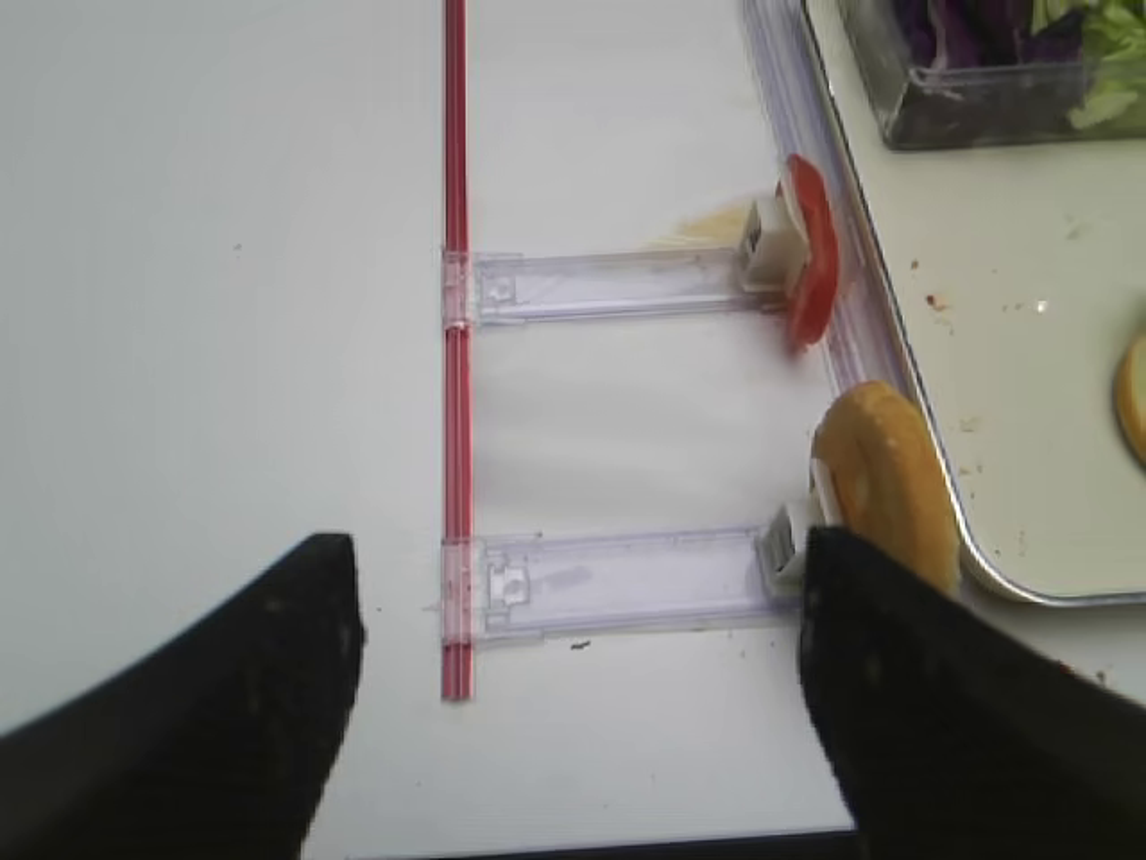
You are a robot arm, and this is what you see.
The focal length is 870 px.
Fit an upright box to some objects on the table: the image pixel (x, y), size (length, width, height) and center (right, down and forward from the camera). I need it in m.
red plastic strip: [812, 301]; [0.076, 0.016, 0.050]; [0.097, -0.068, 0.368] m

